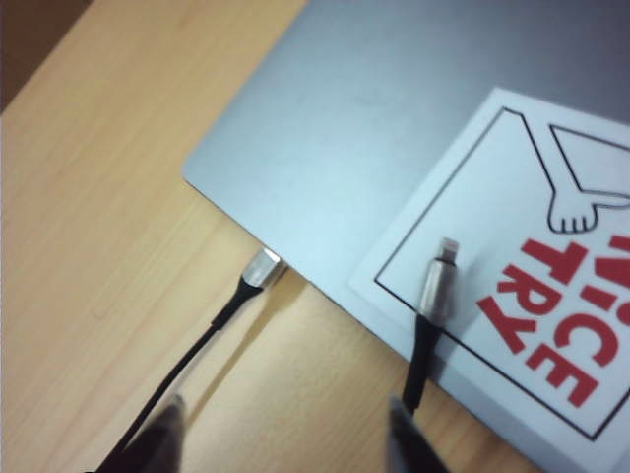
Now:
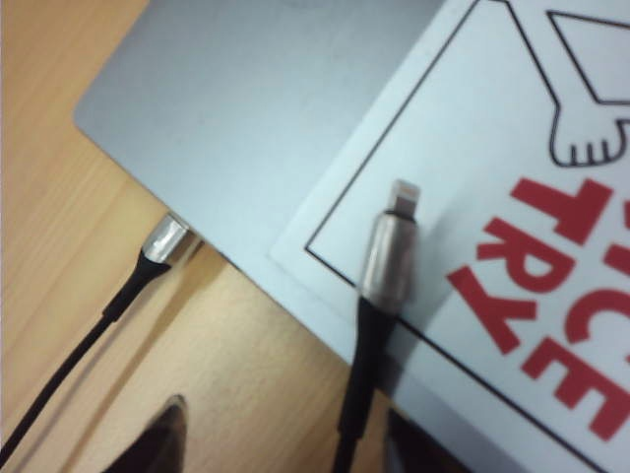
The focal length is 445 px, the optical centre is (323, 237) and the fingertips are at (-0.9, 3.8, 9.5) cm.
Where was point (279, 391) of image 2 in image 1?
[348, 383]
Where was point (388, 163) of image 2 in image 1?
[435, 223]
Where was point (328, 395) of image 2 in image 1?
[387, 386]
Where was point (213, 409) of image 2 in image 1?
[297, 396]
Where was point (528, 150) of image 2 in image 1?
[531, 220]
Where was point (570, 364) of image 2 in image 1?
[557, 360]
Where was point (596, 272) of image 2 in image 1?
[575, 302]
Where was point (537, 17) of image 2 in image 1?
[543, 128]
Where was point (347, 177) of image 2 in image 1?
[405, 232]
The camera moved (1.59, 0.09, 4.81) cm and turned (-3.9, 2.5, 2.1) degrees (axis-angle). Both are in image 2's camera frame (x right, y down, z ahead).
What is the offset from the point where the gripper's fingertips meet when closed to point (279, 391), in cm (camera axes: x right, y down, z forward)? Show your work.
Match in image 1: (348, 383)
Lens distortion: small
With the camera's turn undone = (348, 383) rotated by (3.9, -2.5, -2.1) degrees = (333, 349)
Disparity in x = 333 − 279 = 54 px
Pixels from centre = 333 − 323 = 10 px
Depth = (focal length × move right − pixels from centre × move ahead) ÷ disparity = (445 × 1.59 − 10 × 4.81) ÷ 54 = (707.55 − 48.1) ÷ 54 = 659.45 ÷ 54 = 12.2 cm
Right of the camera = (x − centre x) × depth ÷ focal length = (279 − 323) × 12.2 ÷ 445 = -1.2 cm
Down from the camera = (y − centre y) × depth ÷ focal length = (391 − 237) × 12.2 ÷ 445 = 4.2 cm
Offset = (right, down, depth) − fingertips = (-1.2, 4.2, 12.2) − (-0.9, 3.8, 9.5) = (-0.3, 0.4, 2.7) cm
Would the fingertips close on that exact spot? no
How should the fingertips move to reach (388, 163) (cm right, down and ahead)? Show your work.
Match in image 1: (435, 223)
Lens distortion: small
With the camera's turn undone = (435, 223) rotated by (3.9, -2.5, -2.1) degrees = (414, 189)
Disparity in x = 414 − 388 = 26 px
Pixels from centre = 414 − 323 = 91 px
Depth = (focal length × move right − pixels from centre × move ahead) ÷ disparity = (445 × 1.59 − 91 × 4.81) ÷ 26 = (707.55 − 437.71) ÷ 26 = 269.84 ÷ 26 = 10.4 cm
Right of the camera = (x − centre x) × depth ÷ focal length = (388 − 323) × 10.4 ÷ 445 = 1.5 cm
Down from the camera = (y − centre y) × depth ÷ focal length = (163 − 237) × 10.4 ÷ 445 = -1.7 cm
Offset = (right, down, depth) − fingertips = (1.5, -1.7, 10.4) − (-0.9, 3.8, 9.5) = (2.4, -5.5, 0.9) cm
Would the fingertips close on that exact spot? no
